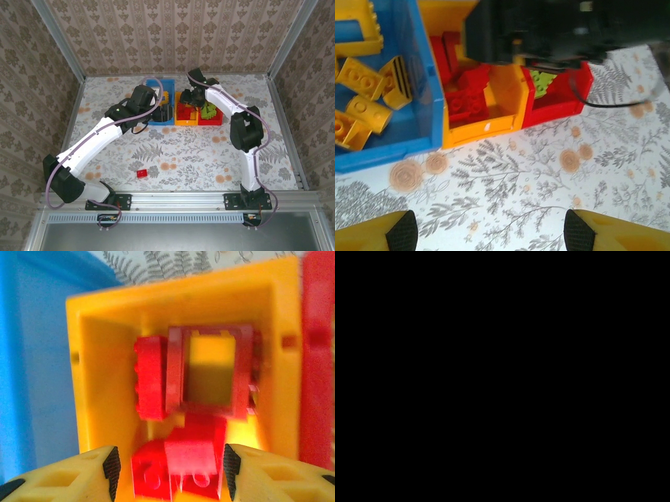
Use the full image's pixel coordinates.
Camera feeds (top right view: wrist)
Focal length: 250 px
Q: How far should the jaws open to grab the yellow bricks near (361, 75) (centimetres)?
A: 3.3 cm
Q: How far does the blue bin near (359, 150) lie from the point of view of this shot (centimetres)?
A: 27.0 cm
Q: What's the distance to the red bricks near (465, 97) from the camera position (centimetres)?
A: 32.0 cm
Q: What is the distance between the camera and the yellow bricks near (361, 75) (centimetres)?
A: 29.7 cm
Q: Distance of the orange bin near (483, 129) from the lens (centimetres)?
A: 32.5 cm
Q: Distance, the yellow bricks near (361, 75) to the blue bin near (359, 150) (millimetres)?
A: 95 mm
